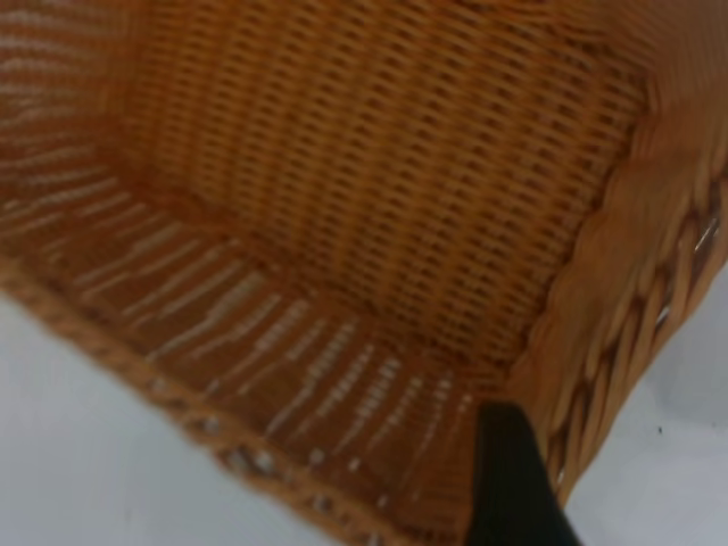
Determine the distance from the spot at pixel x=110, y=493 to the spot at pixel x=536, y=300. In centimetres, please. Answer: Approx. 26.1 cm.
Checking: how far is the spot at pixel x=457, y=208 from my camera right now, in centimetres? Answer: Approx. 25.6 cm.
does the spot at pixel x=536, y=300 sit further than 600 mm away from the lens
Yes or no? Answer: No.
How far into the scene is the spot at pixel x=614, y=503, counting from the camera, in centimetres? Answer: Approx. 25.9 cm.
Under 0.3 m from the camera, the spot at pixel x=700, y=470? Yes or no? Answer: Yes.
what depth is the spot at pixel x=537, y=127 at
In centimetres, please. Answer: Approx. 24.1 cm.
